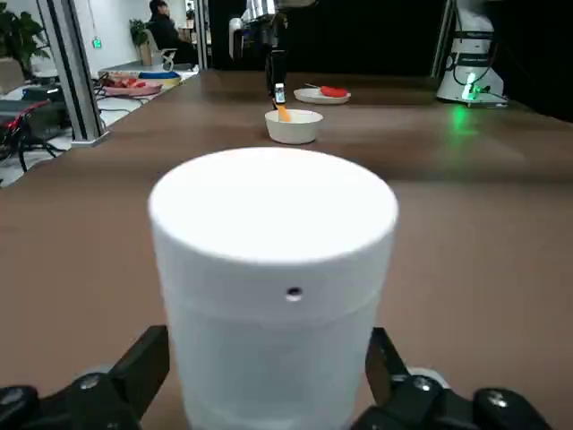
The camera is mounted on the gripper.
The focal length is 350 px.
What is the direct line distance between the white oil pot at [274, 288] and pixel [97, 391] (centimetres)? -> About 6.2 centimetres.
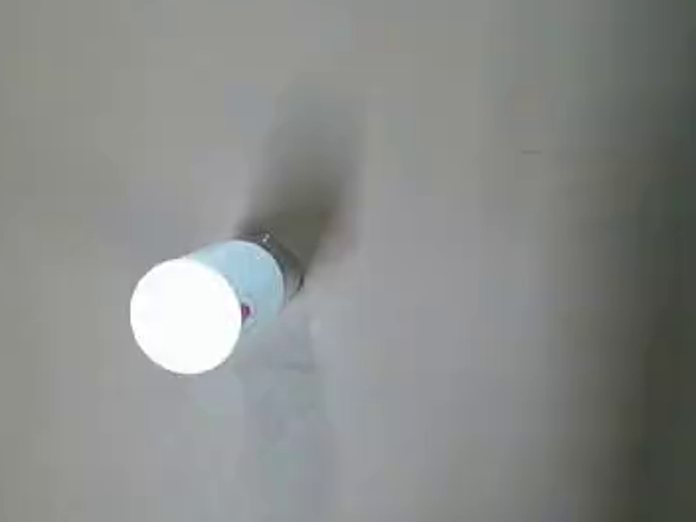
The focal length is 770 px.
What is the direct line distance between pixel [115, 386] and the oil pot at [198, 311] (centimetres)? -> About 23.5 centimetres.
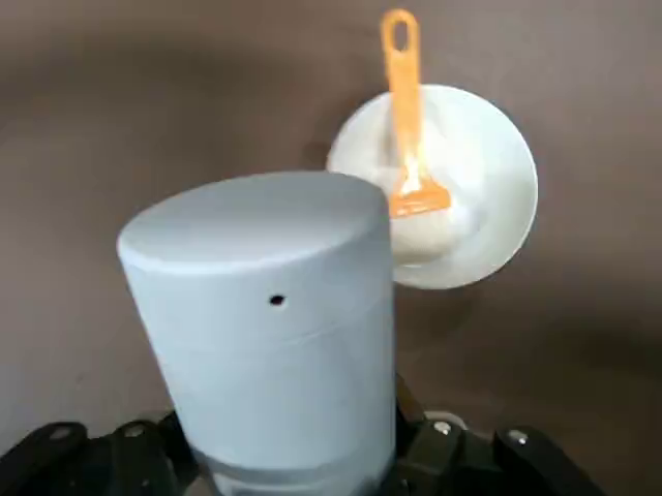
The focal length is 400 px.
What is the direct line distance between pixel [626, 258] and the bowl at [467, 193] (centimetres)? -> About 12.8 centimetres.
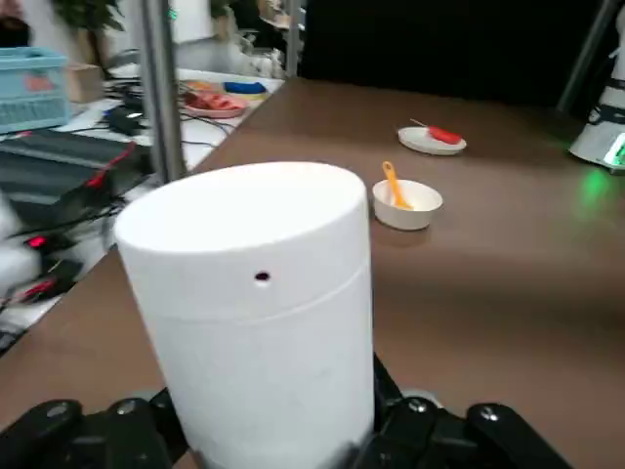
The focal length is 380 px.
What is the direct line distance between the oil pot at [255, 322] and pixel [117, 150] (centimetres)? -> About 71.4 centimetres.
